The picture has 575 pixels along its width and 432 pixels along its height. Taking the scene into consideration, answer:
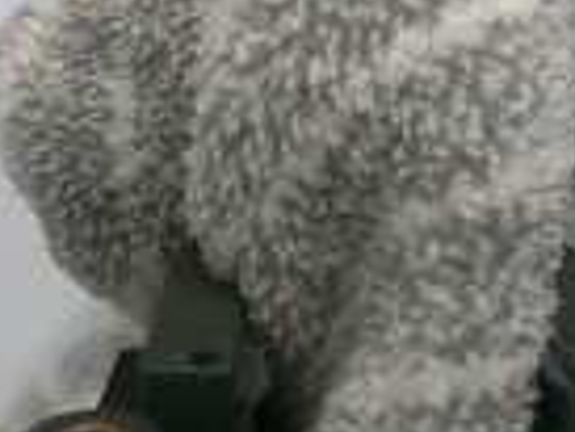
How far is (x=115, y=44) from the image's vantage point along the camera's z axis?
10.0 centimetres

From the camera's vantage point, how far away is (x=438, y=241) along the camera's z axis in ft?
0.26

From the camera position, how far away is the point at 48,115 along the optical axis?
102 millimetres

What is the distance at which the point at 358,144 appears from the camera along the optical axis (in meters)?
0.08

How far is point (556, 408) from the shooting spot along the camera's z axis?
0.08m

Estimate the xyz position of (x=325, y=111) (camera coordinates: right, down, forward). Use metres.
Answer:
(0.003, -0.009, 0.082)

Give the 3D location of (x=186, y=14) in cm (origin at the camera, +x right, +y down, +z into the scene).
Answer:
(-1.0, -2.0, 9.6)

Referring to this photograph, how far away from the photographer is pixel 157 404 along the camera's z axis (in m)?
0.08

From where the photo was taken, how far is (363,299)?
8.5cm

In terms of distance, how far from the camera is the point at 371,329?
84 mm

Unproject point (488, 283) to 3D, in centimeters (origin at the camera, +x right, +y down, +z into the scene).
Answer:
(1.8, 0.6, 8.0)

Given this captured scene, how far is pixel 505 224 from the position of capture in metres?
0.08
